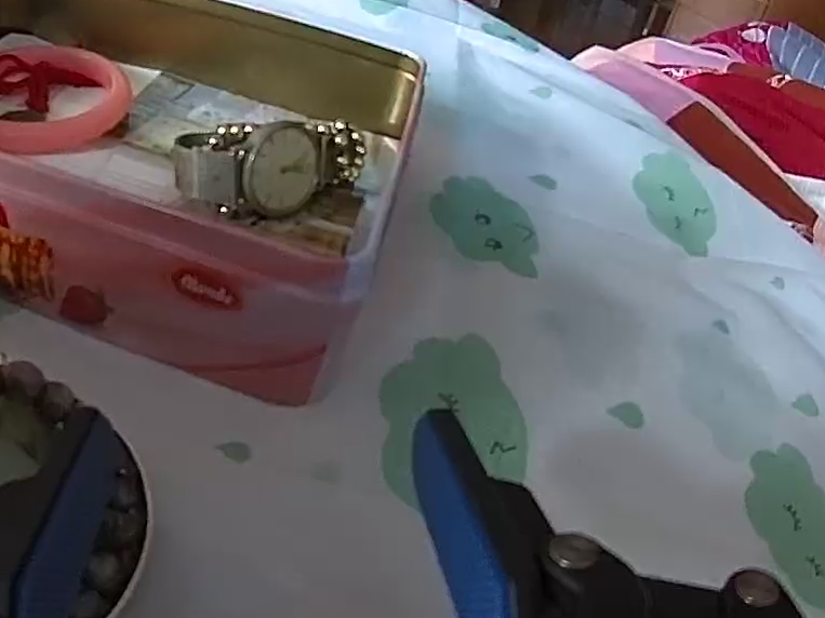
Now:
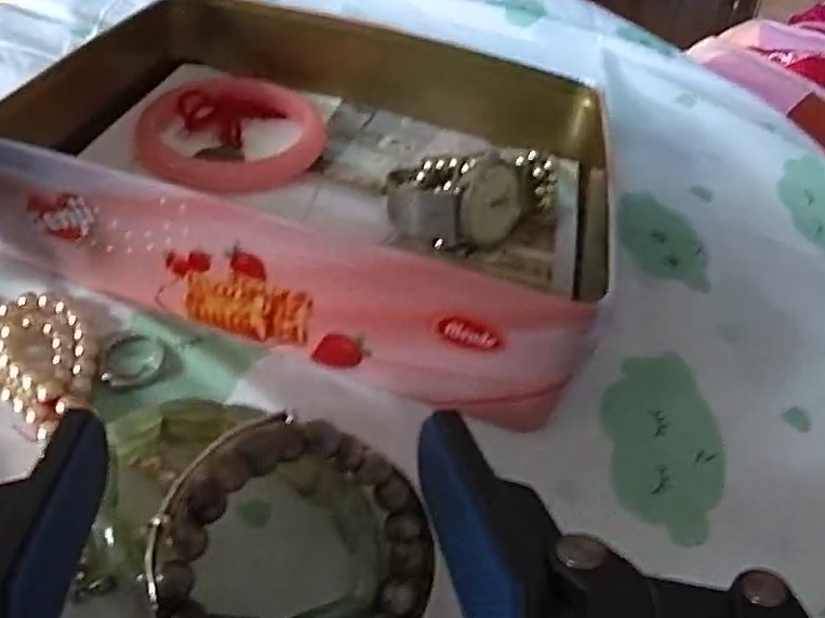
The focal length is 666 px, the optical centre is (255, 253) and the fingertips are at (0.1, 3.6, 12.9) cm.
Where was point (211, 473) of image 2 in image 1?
out of view
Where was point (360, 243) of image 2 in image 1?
[134, 201]
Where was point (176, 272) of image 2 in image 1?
out of view
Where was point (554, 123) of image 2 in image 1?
[376, 100]
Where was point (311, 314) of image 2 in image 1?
[54, 264]
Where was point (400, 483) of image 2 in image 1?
[117, 444]
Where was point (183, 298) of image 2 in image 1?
out of view
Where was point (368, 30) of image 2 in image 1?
[200, 4]
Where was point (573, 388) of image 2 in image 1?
[335, 360]
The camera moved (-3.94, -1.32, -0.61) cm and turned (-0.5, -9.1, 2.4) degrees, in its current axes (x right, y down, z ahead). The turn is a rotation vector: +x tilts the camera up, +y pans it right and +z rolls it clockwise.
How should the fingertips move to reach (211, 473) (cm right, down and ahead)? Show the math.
Same point in image 1: out of view, so can't triangulate
Depth by eye ≈ 12.7 cm
Right of the camera ≈ -0.9 cm
Down from the camera ≈ 4.4 cm
From the fingertips = (right, down, depth) - fingertips = (-0.9, 4.4, 12.7) - (0.1, 3.6, 12.9) = (-1.0, 0.8, -0.2) cm
Would the fingertips close on that exact spot? yes
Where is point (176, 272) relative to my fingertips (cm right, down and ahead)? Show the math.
Same point in image 1: out of view, so can't triangulate
Depth by eye ≈ 18.6 cm
Right of the camera = (x - centre x) · depth / focal length = (176 - 255) · 18.6 / 666 = -2.2 cm
Down from the camera = (y - centre y) · depth / focal length = (272 - 253) · 18.6 / 666 = 0.5 cm
From the fingertips = (right, down, depth) - fingertips = (-2.2, 0.5, 18.6) - (0.1, 3.6, 12.9) = (-2.3, -3.1, 5.7) cm
Would the fingertips close on that exact spot? no
